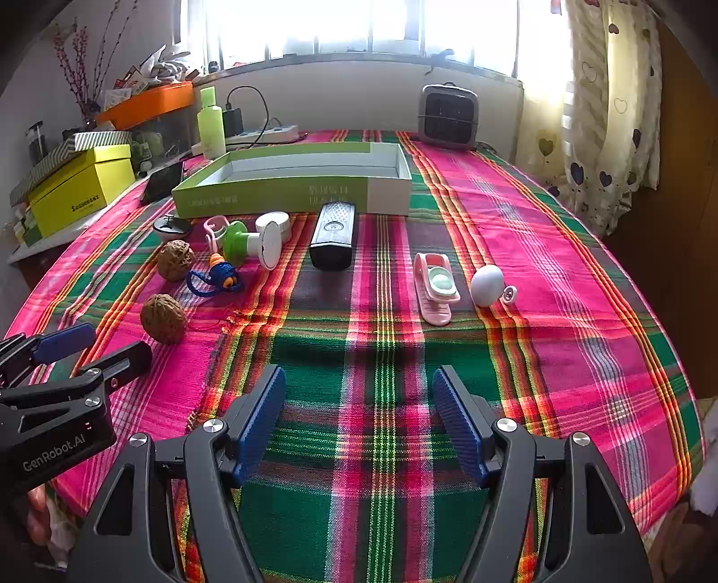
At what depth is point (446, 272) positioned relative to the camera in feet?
0.487

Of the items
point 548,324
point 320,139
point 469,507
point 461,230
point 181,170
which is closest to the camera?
point 469,507

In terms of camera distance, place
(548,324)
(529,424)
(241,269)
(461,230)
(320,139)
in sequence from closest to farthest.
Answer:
(529,424), (548,324), (241,269), (461,230), (320,139)

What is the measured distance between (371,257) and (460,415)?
134mm

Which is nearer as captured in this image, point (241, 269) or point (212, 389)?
point (212, 389)

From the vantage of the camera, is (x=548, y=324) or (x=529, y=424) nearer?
(x=529, y=424)

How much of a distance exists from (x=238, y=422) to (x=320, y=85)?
2.557ft

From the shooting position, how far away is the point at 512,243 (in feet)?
0.697

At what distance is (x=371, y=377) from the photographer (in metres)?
0.127

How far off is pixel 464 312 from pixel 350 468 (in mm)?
109

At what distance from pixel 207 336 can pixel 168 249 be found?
7.9 centimetres

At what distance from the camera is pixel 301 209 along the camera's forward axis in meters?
0.240

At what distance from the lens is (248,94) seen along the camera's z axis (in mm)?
564

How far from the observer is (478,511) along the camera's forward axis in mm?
78

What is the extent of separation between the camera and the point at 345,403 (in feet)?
0.382

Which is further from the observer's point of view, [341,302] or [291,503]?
[341,302]

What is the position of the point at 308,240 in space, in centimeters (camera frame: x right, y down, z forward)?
(-3.7, -4.7, 21.0)

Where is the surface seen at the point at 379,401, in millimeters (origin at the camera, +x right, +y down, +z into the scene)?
(10, 44, 117)

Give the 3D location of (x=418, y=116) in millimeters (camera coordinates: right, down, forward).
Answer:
(123, -363, 447)

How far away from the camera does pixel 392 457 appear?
0.322 feet

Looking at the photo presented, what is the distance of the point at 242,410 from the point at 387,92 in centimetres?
77.1

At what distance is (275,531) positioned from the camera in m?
0.074

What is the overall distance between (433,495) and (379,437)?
34 millimetres
